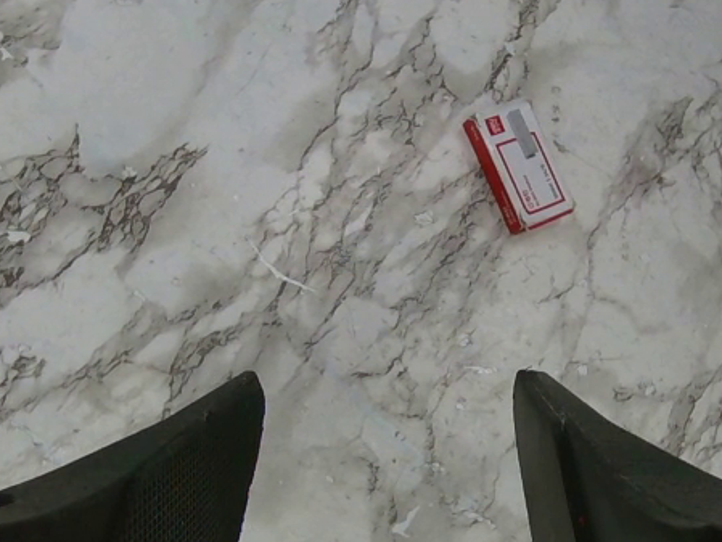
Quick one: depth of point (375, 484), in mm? about 306 mm
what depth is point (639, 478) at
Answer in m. about 0.078 m
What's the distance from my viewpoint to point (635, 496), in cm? about 7.1 cm
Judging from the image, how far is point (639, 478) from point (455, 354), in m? about 0.252 m
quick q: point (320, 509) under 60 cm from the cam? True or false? true
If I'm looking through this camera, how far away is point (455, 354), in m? about 0.328 m
